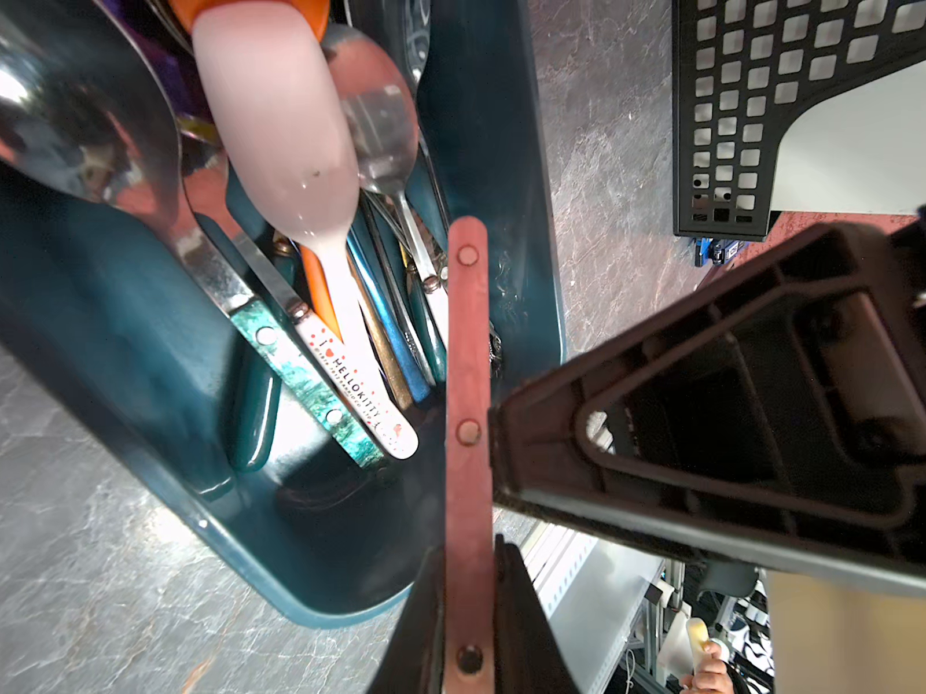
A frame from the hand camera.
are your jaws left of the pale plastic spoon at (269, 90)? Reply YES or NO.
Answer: NO
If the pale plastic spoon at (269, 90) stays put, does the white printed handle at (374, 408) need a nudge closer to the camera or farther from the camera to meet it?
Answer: closer
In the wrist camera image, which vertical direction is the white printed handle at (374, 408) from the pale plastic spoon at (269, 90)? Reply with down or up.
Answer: down
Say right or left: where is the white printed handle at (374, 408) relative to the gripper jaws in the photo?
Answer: left
